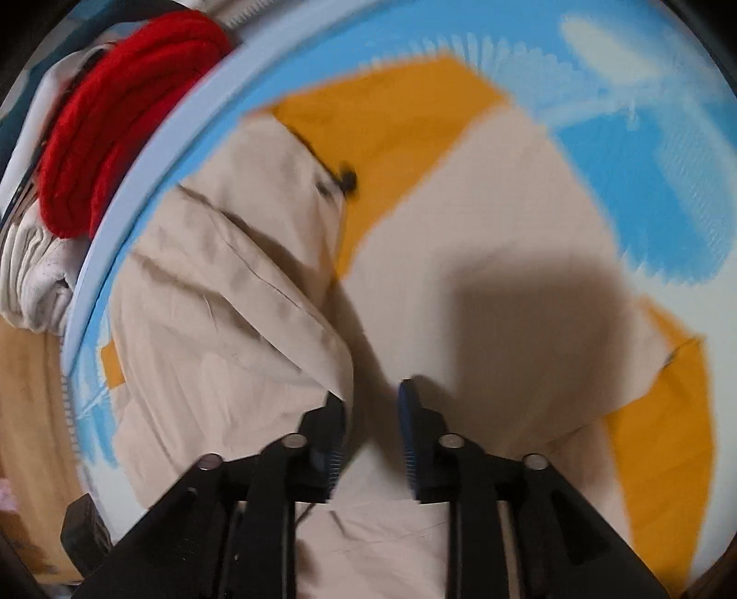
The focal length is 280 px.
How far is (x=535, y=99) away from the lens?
136mm

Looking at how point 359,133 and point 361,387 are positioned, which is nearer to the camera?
point 361,387

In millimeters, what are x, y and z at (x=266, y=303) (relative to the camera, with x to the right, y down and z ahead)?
(-48, -4, 126)

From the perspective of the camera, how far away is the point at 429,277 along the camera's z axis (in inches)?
5.32

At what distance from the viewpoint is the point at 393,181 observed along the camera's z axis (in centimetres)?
15.0

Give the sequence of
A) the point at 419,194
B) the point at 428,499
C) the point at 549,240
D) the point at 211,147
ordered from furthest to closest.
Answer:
the point at 211,147
the point at 419,194
the point at 549,240
the point at 428,499

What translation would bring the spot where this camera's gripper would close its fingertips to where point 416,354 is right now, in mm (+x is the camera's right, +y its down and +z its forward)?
(21, -17, 2)

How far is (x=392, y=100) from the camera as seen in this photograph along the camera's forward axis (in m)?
0.164

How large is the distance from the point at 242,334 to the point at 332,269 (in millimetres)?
60

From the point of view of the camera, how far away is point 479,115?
0.464 feet

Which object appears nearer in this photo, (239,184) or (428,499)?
(428,499)

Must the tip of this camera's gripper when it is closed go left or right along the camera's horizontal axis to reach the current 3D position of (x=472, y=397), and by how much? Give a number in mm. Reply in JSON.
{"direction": "right", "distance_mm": 47}

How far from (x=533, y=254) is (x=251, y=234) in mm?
150

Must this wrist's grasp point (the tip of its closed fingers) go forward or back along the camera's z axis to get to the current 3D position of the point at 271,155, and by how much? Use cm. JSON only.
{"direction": "forward", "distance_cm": 2.6}

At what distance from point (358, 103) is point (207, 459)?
0.230m

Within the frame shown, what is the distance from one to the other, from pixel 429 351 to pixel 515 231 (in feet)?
0.246

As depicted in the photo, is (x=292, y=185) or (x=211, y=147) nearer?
(x=292, y=185)

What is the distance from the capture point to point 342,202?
0.512ft

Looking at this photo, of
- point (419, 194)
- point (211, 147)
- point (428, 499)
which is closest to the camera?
point (428, 499)

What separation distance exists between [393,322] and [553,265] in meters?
0.087

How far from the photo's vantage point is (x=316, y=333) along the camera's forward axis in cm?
12.2

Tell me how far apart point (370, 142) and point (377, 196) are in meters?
0.046

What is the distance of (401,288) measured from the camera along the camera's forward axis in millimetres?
139

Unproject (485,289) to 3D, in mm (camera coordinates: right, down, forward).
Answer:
(56, -11, 128)

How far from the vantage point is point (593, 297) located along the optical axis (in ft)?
0.359

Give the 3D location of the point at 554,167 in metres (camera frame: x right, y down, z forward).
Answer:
(0.105, -0.082, 0.120)

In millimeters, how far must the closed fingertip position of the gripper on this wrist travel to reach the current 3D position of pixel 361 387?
8
